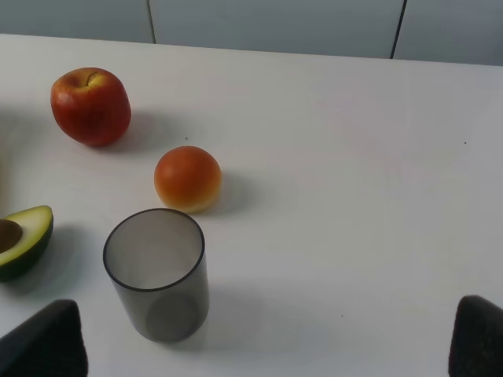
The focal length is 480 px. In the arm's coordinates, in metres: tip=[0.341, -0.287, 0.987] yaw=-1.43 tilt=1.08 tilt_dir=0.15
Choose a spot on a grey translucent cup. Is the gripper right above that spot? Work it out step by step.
Grey translucent cup: pixel (158, 271)
Going straight down, the gripper lands: below the picture
Offset right in the picture ~ -0.077 m
Offset up in the picture ~ 0.147 m
Picture right, in the arm's axes = (cos(yaw), sin(yaw)) = (cos(-1.43), sin(-1.43)) = (0.140, -0.990)
Picture up, in the arm's axes = (-sin(yaw), cos(yaw)) = (0.990, 0.140)
Move = offset right * picture right + offset up * picture up = -0.077 * (0.140, -0.990) + 0.147 * (0.990, 0.140) = (0.135, 0.097) m
Goal = tip + move = (0.341, -0.287) + (0.135, 0.097) = (0.476, -0.190) m
Distance to move = sqrt(0.135**2 + 0.097**2) = 0.166 m
Lined up (within 0.02 m)? 0.166 >= 0.02, so no
